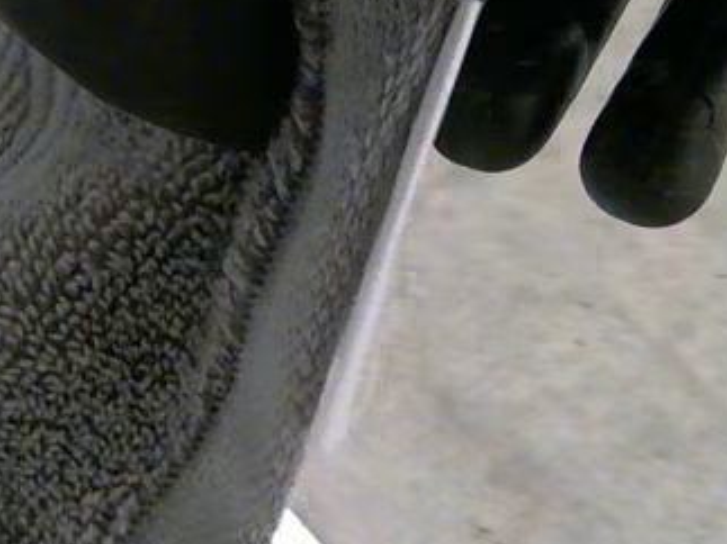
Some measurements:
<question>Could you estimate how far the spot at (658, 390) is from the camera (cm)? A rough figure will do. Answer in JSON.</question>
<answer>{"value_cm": 63}</answer>
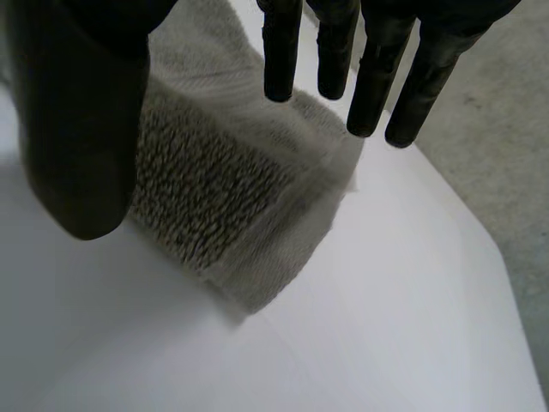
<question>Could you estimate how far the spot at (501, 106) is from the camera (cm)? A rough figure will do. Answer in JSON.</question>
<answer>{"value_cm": 53}</answer>
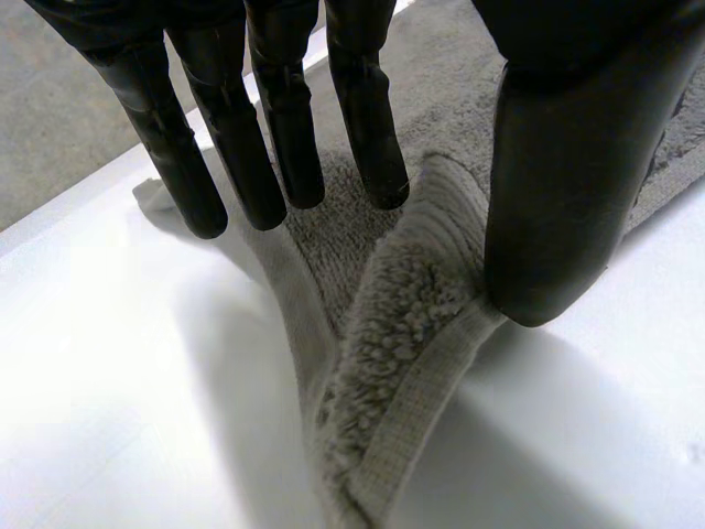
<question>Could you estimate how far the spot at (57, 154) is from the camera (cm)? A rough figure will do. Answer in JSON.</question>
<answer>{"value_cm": 56}</answer>
